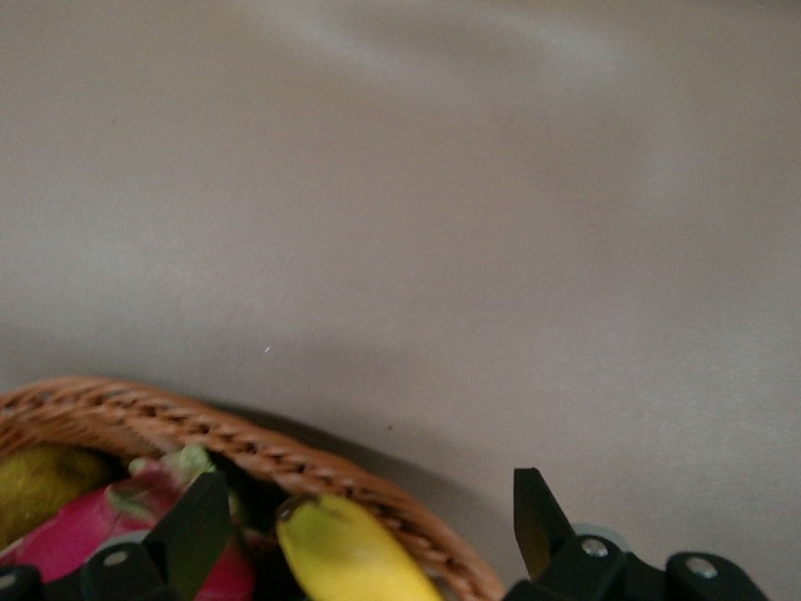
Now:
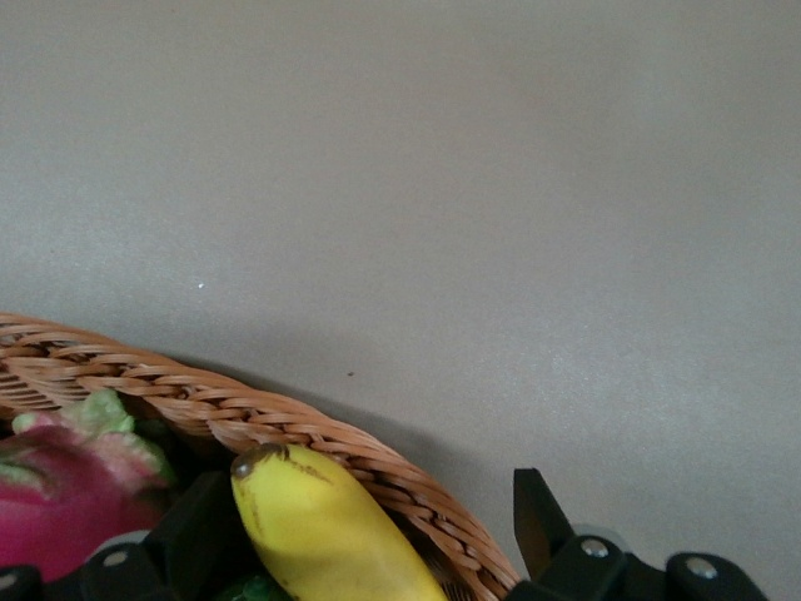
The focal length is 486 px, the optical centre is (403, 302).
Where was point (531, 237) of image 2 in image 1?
[552, 308]
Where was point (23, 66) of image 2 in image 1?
[136, 168]
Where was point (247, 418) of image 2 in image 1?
[301, 471]
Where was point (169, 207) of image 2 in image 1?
[243, 280]
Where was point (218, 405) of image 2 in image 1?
[279, 459]
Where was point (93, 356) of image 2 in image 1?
[187, 417]
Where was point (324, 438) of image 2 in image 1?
[361, 490]
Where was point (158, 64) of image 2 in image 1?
[237, 162]
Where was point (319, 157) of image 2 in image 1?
[367, 237]
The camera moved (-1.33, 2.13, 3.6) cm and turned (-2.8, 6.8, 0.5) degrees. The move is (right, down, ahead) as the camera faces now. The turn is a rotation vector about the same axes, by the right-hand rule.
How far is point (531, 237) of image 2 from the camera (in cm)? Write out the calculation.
Match in image 1: (552, 308)
Lens distortion: small
Corrected for the turn = (552, 308) rotated by (2.8, -6.8, -0.5) degrees = (491, 283)
Parallax in y = 283 - 237 = 46 px
Pixels from centre = 283 - 302 = -19 px
Depth = (focal length · move down - pixels from centre · move ahead) / parallax = (486 · 2.13 - (-19) · 3.6) / 46 = (1035.18 - (-68.4)) / 46 = 1103.58 / 46 = 24.0 cm
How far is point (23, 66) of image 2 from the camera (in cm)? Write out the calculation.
Match in image 1: (136, 168)
Lens distortion: small
Corrected for the turn = (136, 168) rotated by (2.8, -6.8, -0.5) degrees = (49, 133)
Parallax in y = 133 - 66 = 67 px
Pixels from centre = 133 - 302 = -169 px
Depth = (focal length · move down - pixels from centre · move ahead) / parallax = (486 · 2.13 - (-169) · 3.6) / 67 = (1035.18 - (-608.4)) / 67 = 1643.58 / 67 = 24.5 cm
